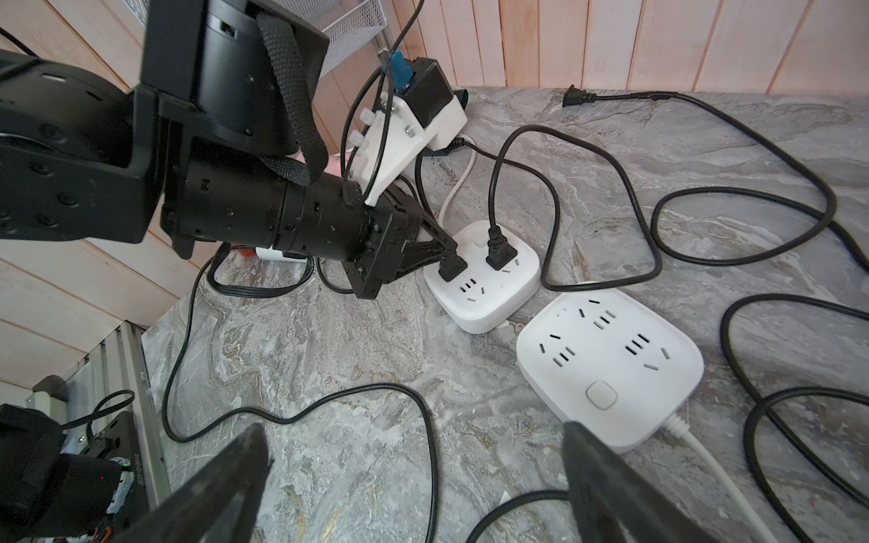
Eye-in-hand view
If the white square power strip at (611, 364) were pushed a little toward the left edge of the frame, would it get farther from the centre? No
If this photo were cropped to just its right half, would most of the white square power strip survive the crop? Yes
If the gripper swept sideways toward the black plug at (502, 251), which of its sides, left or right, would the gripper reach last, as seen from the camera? Right
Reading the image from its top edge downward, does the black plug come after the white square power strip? No
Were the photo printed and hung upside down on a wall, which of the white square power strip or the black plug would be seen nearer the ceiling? The white square power strip
